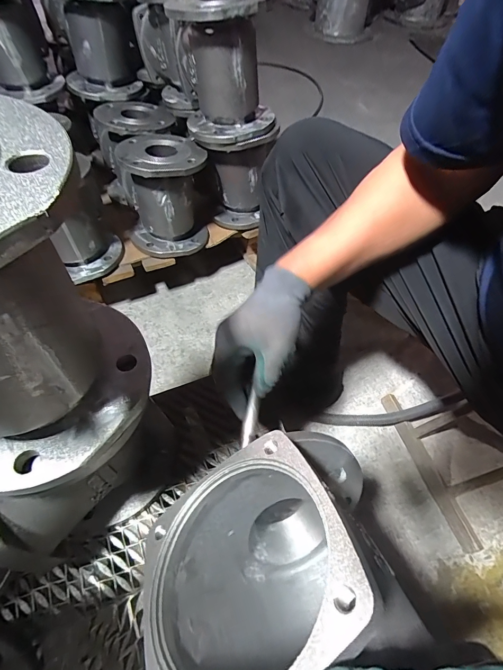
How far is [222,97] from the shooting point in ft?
2.220

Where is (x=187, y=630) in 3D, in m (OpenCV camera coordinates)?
(-0.045, 0.210, 0.252)

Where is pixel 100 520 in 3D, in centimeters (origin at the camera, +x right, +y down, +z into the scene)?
(-18.3, 22.5, 43.0)

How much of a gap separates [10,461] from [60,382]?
0.082m

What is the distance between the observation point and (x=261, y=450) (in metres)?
0.289

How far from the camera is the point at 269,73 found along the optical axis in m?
1.468

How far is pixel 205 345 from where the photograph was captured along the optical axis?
84.9 cm

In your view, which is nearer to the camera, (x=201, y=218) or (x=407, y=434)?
(x=407, y=434)

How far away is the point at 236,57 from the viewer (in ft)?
2.045

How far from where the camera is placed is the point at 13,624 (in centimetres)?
37.1

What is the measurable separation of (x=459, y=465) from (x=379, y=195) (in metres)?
0.587

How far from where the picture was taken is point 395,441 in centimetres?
71.6

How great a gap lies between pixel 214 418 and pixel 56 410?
29.2 centimetres

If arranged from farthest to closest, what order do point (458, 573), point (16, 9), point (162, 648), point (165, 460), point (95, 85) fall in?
1. point (95, 85)
2. point (16, 9)
3. point (458, 573)
4. point (165, 460)
5. point (162, 648)

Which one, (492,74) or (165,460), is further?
(165,460)

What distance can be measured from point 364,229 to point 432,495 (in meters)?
0.533

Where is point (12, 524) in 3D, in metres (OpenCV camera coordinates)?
(-0.206, 0.164, 0.307)

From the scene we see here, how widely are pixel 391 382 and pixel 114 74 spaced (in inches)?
37.20

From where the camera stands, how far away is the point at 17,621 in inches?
14.75

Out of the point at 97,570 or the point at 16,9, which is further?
the point at 16,9

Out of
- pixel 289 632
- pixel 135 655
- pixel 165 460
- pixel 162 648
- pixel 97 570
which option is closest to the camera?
pixel 162 648

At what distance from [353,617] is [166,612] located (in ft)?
0.476

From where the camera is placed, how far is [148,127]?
0.787 meters
